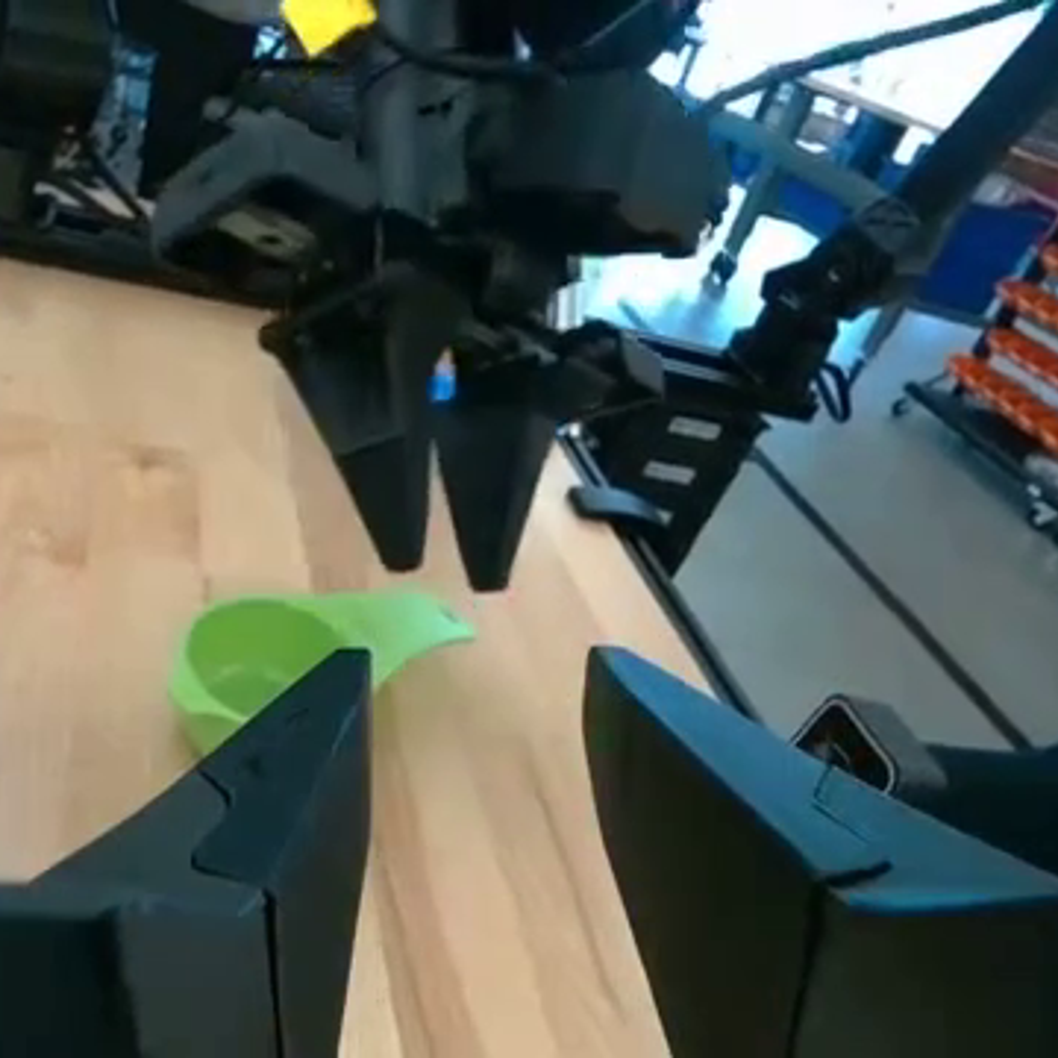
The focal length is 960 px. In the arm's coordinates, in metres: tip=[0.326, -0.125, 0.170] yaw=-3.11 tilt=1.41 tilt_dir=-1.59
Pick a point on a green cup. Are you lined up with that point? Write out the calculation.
Green cup: at (263, 662)
Spot straight below the gripper: below the image
Error right in the image ≈ -0.013 m
Error up in the image ≈ 0.193 m
Image right, in the arm's axes = (cos(yaw), sin(yaw)) = (cos(-3.11), sin(-3.11)) = (-1.000, -0.032)
Image up, in the arm's axes = (-sin(yaw), cos(yaw)) = (0.032, -1.000)
Move = error right × image right + error up × image up = -0.013 × (-1.000, -0.032) + 0.193 × (0.032, -1.000) = (0.019, -0.193) m
Target = tip + move = (0.326, -0.125) + (0.019, -0.193) = (0.345, -0.318) m
Distance to move = √(0.019² + (-0.193)²) = 0.194 m
Lined up (within 0.02 m)? 0.194 ≥ 0.02, so no
